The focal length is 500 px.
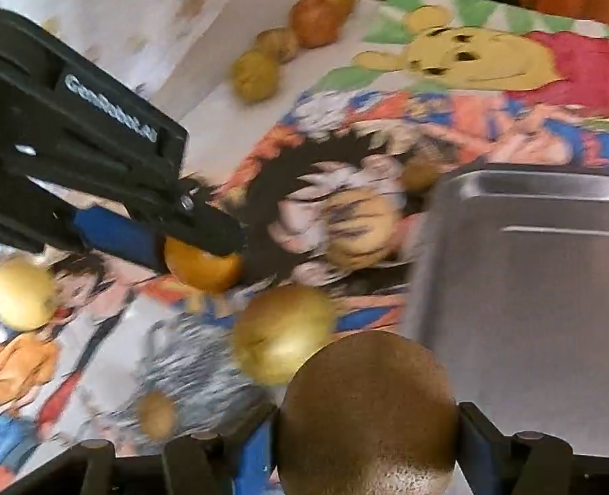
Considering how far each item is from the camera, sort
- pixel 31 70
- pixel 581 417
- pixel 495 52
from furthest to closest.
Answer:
pixel 495 52 > pixel 581 417 > pixel 31 70

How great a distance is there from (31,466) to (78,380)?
0.236ft

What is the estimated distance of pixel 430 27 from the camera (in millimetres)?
547

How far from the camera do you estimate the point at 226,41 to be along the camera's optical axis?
1.807ft

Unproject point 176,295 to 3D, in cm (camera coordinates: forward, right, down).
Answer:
(35.1, -9.2, 3.3)

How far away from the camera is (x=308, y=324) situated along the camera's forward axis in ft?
0.86

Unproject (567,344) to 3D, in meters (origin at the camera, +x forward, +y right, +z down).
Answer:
(0.255, 0.149, 0.054)

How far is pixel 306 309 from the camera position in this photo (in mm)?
267

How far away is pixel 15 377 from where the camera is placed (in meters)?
0.34

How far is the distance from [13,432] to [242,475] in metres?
0.30

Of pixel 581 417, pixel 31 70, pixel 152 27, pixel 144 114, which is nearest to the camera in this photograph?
pixel 31 70

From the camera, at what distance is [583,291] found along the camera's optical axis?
0.28 metres

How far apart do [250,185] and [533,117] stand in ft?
0.78

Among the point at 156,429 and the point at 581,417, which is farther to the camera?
the point at 156,429

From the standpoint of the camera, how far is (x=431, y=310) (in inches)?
11.43

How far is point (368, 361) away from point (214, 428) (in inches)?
7.30

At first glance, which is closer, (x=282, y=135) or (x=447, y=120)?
(x=447, y=120)

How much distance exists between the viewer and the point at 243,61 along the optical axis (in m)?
0.49

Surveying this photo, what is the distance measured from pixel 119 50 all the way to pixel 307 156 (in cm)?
20.3

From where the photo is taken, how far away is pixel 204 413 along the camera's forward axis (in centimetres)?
28.4

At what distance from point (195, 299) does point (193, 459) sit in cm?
26.8

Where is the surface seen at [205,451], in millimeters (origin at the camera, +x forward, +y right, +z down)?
(90, -20, 39)

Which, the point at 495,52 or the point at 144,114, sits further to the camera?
the point at 495,52
